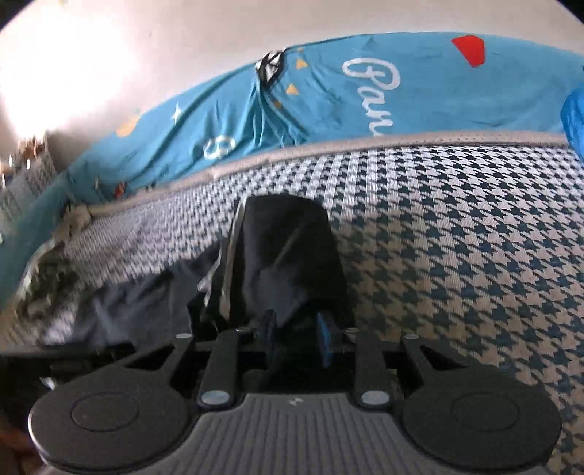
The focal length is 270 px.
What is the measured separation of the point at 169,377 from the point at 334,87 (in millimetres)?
417

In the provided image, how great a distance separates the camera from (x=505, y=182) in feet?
0.769

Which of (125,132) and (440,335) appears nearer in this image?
(440,335)

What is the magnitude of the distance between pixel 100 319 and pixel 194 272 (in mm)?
168

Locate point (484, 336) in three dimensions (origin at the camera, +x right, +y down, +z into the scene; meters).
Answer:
(0.133, 0.059, 0.151)

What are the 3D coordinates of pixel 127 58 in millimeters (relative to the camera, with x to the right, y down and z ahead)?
(-398, -463, 427)

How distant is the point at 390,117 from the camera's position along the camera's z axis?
13.97 inches

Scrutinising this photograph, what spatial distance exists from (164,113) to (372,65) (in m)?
0.402

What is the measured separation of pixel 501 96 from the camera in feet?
0.892

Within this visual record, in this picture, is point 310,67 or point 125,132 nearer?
point 310,67

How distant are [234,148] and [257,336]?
41.9 cm

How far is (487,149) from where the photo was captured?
286 mm

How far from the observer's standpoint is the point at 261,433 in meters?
0.045

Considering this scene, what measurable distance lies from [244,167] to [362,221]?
0.255 meters

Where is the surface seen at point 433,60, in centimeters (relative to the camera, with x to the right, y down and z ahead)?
(20.4, -28.4, 28.8)

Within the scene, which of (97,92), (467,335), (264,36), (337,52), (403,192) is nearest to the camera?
(467,335)

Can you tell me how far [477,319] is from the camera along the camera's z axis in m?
0.162

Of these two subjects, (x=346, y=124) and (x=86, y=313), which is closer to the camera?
(x=86, y=313)

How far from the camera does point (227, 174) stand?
0.451 meters

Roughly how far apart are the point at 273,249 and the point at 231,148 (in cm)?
30.9

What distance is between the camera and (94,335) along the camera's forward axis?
26.8cm

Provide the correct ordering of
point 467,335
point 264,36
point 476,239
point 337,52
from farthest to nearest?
point 264,36 > point 337,52 > point 476,239 > point 467,335

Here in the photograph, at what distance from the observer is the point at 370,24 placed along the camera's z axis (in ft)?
1.105
